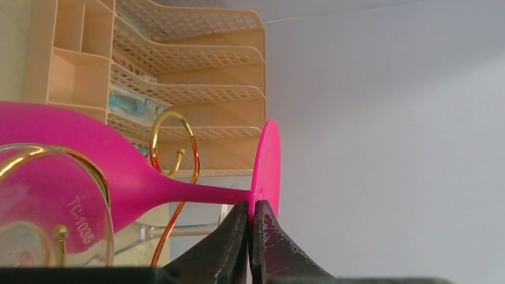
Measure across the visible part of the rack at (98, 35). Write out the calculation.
Real size ≈ 42.1 cm
Opposite edges: (33, 10), (265, 107)
Apparent size = √((265 − 33)² + (107 − 10)²) = 251 px
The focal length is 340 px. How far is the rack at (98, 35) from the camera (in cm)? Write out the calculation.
Depth = focal length × real size ÷ apparent size = 340 × 42.1 ÷ 251 = 57.0 cm
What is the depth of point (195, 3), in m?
0.751
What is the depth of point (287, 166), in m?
0.848
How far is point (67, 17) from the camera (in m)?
0.497
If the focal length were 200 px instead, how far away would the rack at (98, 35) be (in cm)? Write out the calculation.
Depth = focal length × real size ÷ apparent size = 200 × 42.1 ÷ 251 = 33.5 cm
